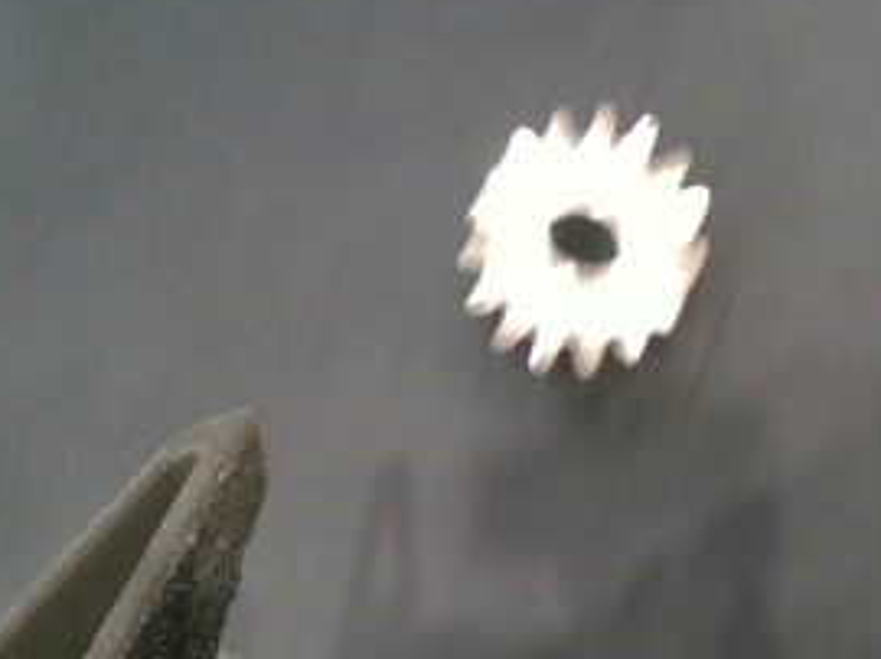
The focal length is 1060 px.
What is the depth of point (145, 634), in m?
0.09
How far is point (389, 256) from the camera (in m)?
0.22
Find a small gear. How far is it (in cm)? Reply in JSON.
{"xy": [582, 249], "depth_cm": 19.7}
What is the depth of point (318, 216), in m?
0.22
